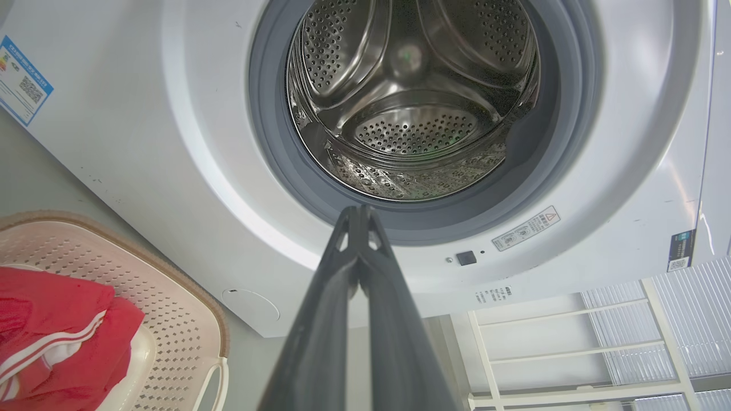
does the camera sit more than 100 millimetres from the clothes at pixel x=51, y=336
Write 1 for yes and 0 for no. 1
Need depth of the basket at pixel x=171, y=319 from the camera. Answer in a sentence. Seen from the camera, the basket at pixel x=171, y=319 lies at a depth of 405 millimetres.
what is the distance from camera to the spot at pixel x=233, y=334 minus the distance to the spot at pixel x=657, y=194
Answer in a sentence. The camera's distance to the spot at pixel x=233, y=334 is greater than its distance to the spot at pixel x=657, y=194 by 282 millimetres.
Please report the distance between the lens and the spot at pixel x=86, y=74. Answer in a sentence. From the look of it, the spot at pixel x=86, y=74 is 291 millimetres from the camera.
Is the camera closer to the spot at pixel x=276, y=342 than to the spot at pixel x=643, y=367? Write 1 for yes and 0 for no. 1
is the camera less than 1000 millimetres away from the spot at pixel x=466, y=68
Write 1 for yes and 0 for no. 1
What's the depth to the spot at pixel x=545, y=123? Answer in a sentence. The estimated depth of the spot at pixel x=545, y=123 from the camera is 289 millimetres.
